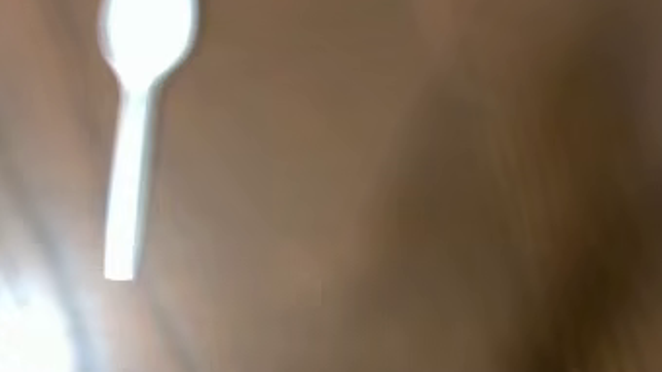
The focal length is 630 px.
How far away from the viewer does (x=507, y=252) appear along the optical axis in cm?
36.0

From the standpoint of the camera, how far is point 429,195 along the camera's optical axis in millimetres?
355

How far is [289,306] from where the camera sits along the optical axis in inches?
13.34

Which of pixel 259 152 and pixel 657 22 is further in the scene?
pixel 657 22

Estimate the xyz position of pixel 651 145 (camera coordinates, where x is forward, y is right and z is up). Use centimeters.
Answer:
(37.8, 18.2, 2.3)

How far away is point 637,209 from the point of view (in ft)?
1.23

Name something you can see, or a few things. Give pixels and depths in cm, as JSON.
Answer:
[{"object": "loose spoon", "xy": [137, 104], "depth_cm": 33.4}]

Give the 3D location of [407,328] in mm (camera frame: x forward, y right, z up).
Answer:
(348, 42, -78)

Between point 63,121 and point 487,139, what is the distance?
0.23 metres

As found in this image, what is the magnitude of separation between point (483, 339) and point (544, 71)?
0.15m

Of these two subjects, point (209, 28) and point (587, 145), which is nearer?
point (209, 28)

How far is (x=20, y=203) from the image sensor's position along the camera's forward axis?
1.054 feet

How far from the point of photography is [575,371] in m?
0.36

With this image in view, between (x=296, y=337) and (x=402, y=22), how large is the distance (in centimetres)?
18.3

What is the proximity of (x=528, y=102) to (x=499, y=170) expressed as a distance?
0.04m

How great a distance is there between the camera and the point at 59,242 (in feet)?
1.06

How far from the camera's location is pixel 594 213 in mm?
369
